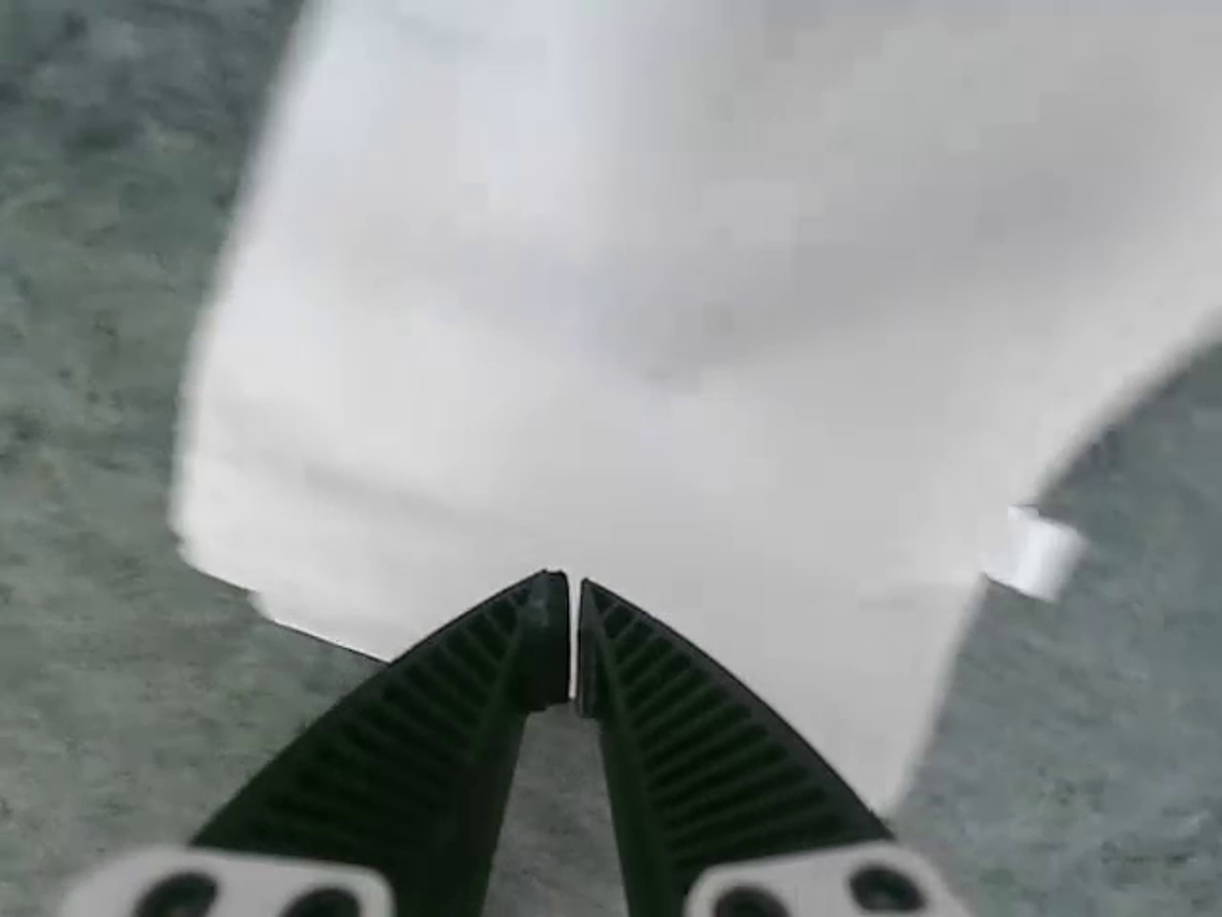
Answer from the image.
**Judging by the image, how wide do you think the small white tag is?**
1.6 cm

